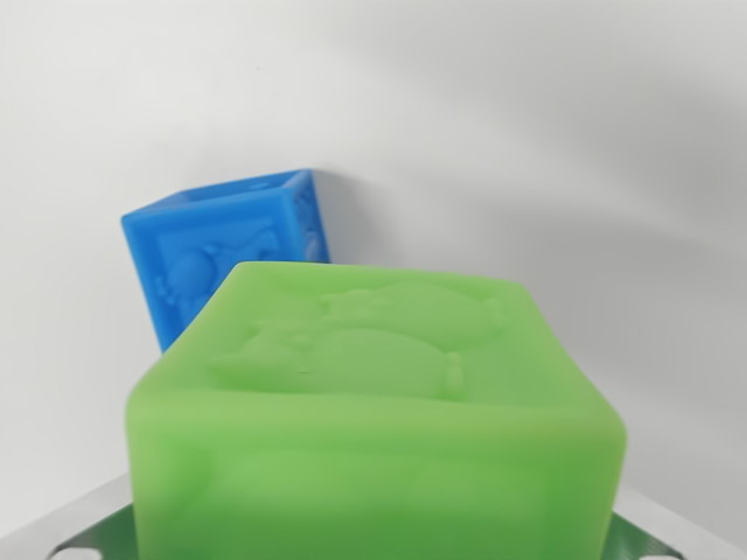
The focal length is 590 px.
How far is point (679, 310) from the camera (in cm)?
24.2
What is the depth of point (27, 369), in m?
0.254
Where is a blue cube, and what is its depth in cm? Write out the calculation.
Position in the image: (188, 238)
Endpoints: (141, 280), (321, 224)
Size in the image = √((321 - 141)² + (280 - 224)²) = 189 px
Actual size ≈ 6.6 cm
Depth = focal length · actual size / size in the image = 590 · 6.6 / 189 = 20.6 cm
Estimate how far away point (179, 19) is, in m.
0.216
